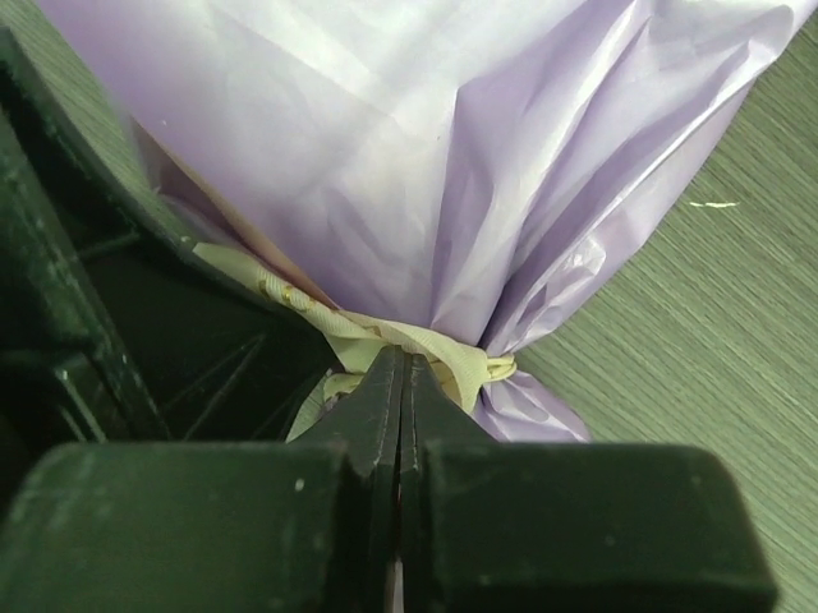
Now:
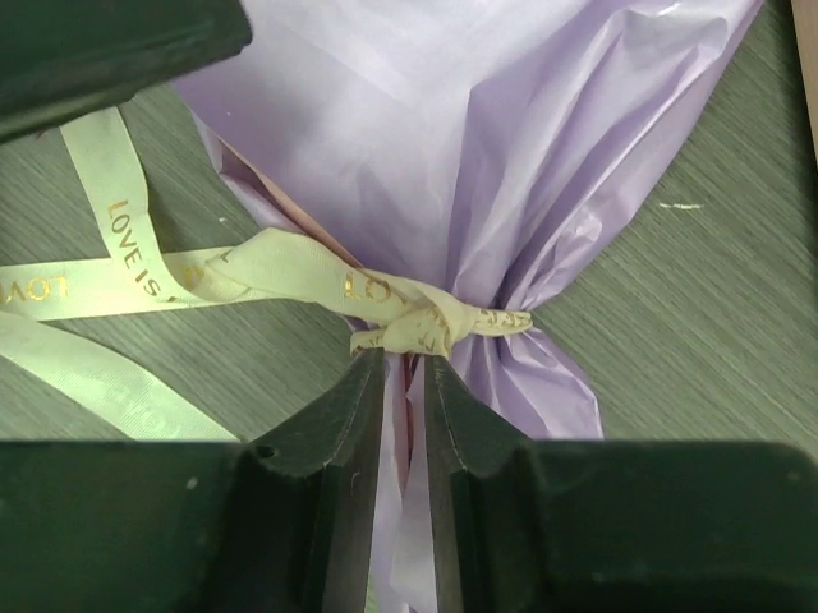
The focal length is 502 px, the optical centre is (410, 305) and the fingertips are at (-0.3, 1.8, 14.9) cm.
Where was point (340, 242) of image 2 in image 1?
[310, 277]
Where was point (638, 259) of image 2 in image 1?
[667, 267]
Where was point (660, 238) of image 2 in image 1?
[691, 242]
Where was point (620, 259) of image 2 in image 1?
[647, 268]
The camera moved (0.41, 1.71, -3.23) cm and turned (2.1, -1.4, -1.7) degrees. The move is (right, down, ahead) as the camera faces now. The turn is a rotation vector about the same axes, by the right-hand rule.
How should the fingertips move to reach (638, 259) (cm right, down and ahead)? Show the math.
Same point in image 1: (667, 267)
Lens distortion: small
With the camera's turn undone = (667, 267) rotated by (-2.1, 1.4, 1.7) degrees = (683, 293)
Disparity in x = 683 - 638 = 45 px
Pixels from centre = 683 - 410 = 273 px
Depth = (focal length * move right - pixels from centre * move ahead) / disparity = (502 * 0.41 - 273 * (-3.23)) / 45 = (205.82 - (-881.79)) / 45 = 1087.61 / 45 = 24.2 cm
Right of the camera = (x - centre x) * depth / focal length = (638 - 410) * 24.2 / 502 = 11.0 cm
Down from the camera = (y - centre y) * depth / focal length = (259 - 305) * 24.2 / 502 = -2.2 cm
Offset = (right, down, depth) - fingertips = (11.0, -2.2, 24.2) - (-0.3, 1.8, 14.9) = (11.3, -4.0, 9.3) cm
Between the fingers? no
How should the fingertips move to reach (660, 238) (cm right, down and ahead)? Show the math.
Same point in image 1: (691, 242)
Lens distortion: small
With the camera's turn undone = (691, 242) rotated by (-2.1, 1.4, 1.7) degrees = (708, 268)
Disparity in x = 708 - 660 = 48 px
Pixels from centre = 708 - 410 = 298 px
Depth = (focal length * move right - pixels from centre * move ahead) / disparity = (502 * 0.41 - 298 * (-3.23)) / 48 = (205.82 - (-962.54)) / 48 = 1168.36 / 48 = 24.3 cm
Right of the camera = (x - centre x) * depth / focal length = (660 - 410) * 24.3 / 502 = 12.1 cm
Down from the camera = (y - centre y) * depth / focal length = (238 - 305) * 24.3 / 502 = -3.2 cm
Offset = (right, down, depth) - fingertips = (12.1, -3.2, 24.3) - (-0.3, 1.8, 14.9) = (12.4, -5.0, 9.4) cm
Between the fingers? no
